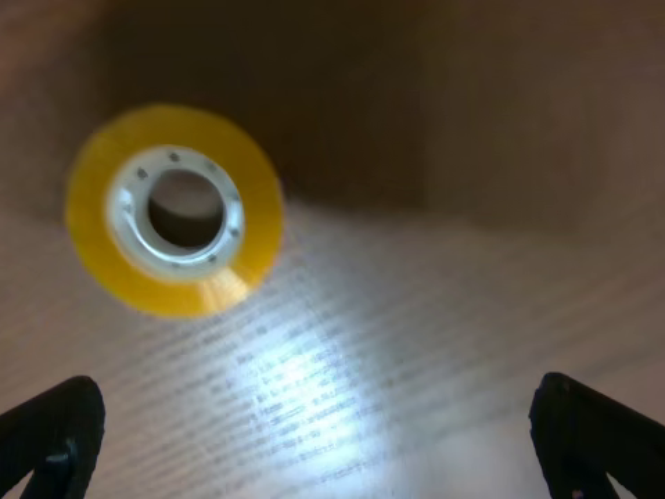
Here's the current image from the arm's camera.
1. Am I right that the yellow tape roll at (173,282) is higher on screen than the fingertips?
Yes.
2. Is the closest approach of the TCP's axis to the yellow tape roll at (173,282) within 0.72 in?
No
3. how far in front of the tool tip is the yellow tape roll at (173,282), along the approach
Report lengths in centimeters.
Something like 3.4 cm.
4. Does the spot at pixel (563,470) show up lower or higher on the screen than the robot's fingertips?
In the picture, the spot at pixel (563,470) appears lower than the robot's fingertips.
